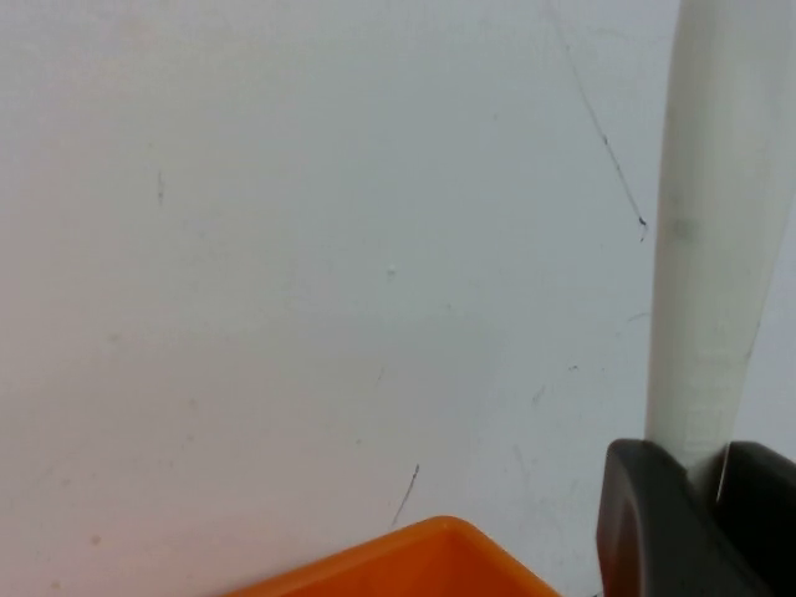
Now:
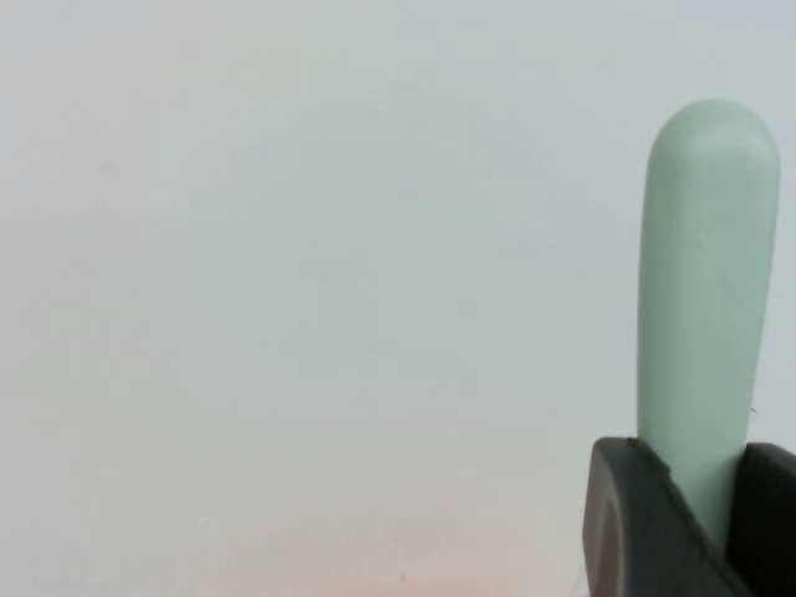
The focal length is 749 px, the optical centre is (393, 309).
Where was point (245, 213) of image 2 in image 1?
out of view
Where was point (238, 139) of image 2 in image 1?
out of view
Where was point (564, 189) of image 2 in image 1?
out of view
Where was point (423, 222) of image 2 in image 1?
out of view
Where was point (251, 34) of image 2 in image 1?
out of view
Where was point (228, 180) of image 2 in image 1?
out of view
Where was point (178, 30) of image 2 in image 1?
out of view
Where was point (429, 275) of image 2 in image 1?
out of view
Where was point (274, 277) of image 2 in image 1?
out of view
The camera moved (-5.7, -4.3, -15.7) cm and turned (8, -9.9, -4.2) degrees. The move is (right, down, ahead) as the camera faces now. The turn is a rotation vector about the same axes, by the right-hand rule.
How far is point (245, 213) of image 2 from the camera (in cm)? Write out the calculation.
Match in image 1: out of view, so can't triangulate
Depth ≈ 29.2 cm
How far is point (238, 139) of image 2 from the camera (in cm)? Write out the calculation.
Match in image 1: out of view, so can't triangulate
Depth ≈ 28.3 cm
